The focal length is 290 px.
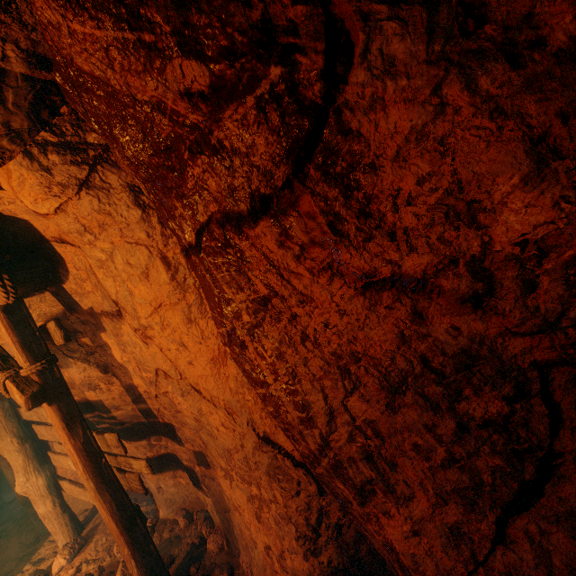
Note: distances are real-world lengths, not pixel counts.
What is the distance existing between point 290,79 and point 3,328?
3.24m

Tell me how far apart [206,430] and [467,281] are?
2659 millimetres

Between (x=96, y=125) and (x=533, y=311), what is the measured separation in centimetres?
237

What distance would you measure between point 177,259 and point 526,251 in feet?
6.22

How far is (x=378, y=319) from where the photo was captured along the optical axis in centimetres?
141

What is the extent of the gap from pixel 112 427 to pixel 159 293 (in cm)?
306

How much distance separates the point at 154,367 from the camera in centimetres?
283

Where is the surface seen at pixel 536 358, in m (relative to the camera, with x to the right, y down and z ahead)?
(1.04, 0.29, 1.20)

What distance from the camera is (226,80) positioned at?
119 centimetres

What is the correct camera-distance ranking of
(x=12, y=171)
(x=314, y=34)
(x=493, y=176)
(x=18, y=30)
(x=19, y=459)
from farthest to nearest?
(x=19, y=459)
(x=12, y=171)
(x=18, y=30)
(x=314, y=34)
(x=493, y=176)

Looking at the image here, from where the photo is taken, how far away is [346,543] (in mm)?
2117

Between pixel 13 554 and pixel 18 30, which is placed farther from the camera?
pixel 13 554

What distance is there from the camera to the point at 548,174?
2.95 ft

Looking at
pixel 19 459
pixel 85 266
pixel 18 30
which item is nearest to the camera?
pixel 18 30

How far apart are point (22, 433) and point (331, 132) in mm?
6013

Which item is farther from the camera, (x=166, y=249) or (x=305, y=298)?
(x=166, y=249)

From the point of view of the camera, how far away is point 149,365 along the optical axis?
9.39ft

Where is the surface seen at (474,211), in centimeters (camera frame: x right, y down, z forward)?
(68, -28, 105)

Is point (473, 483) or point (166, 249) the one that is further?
point (166, 249)

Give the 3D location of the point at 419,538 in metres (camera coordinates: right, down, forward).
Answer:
(0.69, 1.32, 1.51)

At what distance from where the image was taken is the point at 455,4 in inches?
34.4

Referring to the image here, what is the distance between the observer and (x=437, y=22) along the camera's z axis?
90cm

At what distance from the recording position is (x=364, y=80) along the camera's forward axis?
102 centimetres
